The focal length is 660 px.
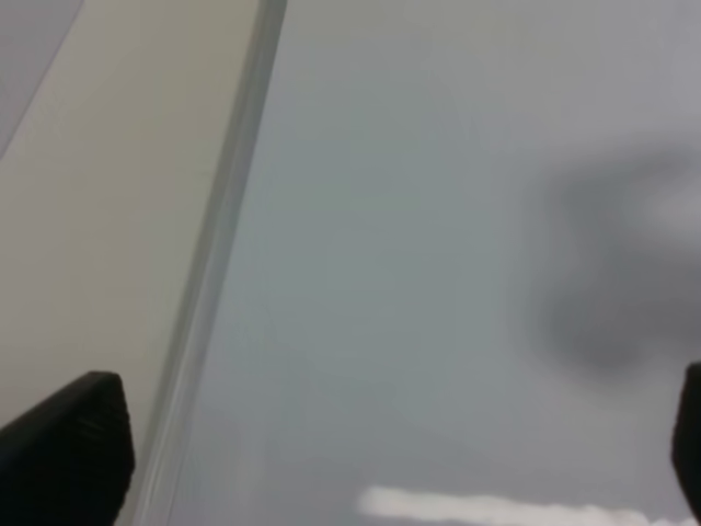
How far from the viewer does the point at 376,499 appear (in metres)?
0.363

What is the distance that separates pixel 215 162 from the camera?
1.570 ft

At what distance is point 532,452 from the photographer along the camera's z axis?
14.46 inches

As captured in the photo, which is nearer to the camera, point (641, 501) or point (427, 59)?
point (641, 501)

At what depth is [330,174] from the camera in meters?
0.464

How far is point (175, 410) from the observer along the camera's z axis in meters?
0.397

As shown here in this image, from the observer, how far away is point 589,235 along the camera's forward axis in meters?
0.428

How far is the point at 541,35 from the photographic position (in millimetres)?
510

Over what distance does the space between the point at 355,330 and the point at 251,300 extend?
0.070m

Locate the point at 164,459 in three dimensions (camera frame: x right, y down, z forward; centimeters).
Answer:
(-11.0, 11.1, 38.5)

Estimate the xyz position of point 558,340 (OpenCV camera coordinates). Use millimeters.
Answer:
(120, 44, 398)

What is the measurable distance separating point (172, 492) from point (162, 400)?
5.5cm

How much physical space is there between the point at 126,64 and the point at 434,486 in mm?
394

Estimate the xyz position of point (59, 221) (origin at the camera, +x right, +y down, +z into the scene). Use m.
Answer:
(-0.206, -0.031, 0.464)

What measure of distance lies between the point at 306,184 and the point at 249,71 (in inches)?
4.69

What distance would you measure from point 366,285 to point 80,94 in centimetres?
27.9

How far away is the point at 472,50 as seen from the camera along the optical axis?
19.97 inches

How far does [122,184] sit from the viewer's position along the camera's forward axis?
18.72 inches

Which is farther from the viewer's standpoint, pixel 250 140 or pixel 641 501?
pixel 250 140

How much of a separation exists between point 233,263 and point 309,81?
0.527 ft
